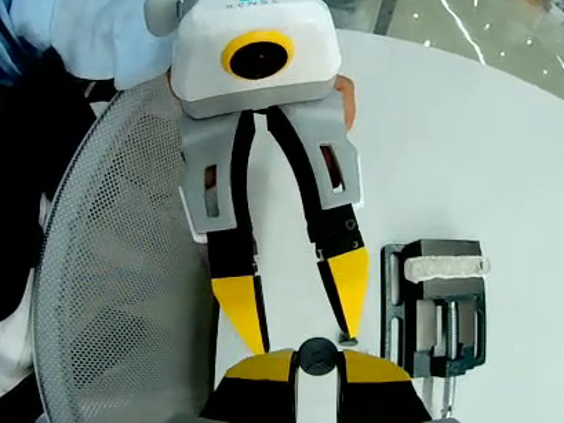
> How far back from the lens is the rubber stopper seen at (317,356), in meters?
about 0.117 meters
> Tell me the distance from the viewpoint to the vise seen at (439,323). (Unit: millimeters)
about 258 millimeters
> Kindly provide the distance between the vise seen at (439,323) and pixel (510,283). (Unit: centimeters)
about 14.2 centimeters
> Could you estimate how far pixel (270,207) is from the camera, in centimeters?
about 33.1 centimeters
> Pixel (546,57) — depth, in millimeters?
about 1740 millimeters
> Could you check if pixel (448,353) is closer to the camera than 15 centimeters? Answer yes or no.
no
